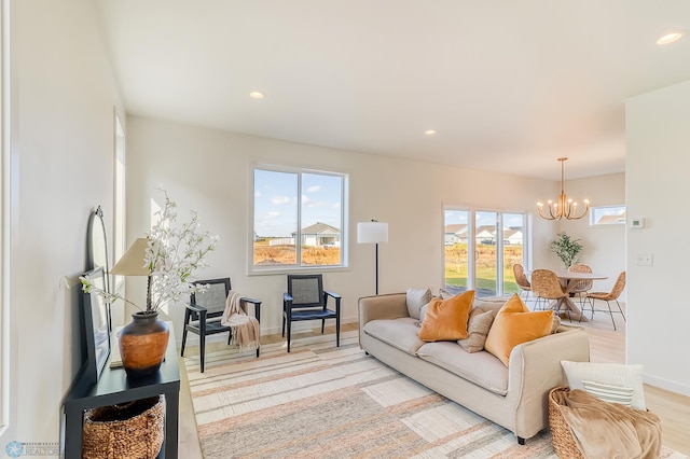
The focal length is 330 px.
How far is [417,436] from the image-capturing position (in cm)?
222

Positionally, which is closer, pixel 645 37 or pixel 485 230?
pixel 645 37

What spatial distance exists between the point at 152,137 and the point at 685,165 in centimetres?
541

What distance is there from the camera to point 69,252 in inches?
60.5

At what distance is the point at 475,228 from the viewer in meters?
6.77

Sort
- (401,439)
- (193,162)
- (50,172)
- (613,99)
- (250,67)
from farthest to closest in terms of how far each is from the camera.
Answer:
(193,162), (613,99), (250,67), (401,439), (50,172)

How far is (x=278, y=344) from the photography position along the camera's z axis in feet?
13.4

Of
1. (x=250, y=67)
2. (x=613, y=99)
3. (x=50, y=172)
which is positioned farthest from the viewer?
(x=613, y=99)

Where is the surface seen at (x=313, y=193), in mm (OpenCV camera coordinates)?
(-486, -552, 5043)

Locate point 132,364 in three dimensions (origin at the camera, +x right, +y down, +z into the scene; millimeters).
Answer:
(-1024, 651, 1587)

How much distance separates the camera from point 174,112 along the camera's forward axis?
3.70 m

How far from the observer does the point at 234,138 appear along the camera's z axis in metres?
4.38

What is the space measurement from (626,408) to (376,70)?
289cm

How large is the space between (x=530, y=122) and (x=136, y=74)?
413 centimetres

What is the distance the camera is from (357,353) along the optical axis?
148 inches

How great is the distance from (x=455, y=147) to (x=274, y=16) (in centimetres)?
363

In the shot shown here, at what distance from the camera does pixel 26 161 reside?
106cm

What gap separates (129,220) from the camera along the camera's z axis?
3785mm

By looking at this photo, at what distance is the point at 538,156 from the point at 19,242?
249 inches

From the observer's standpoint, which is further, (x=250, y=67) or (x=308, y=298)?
(x=308, y=298)

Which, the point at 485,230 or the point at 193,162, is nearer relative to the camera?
the point at 193,162

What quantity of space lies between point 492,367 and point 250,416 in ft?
5.89

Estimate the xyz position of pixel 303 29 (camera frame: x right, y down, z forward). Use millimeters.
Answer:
(-280, -1348, 2225)
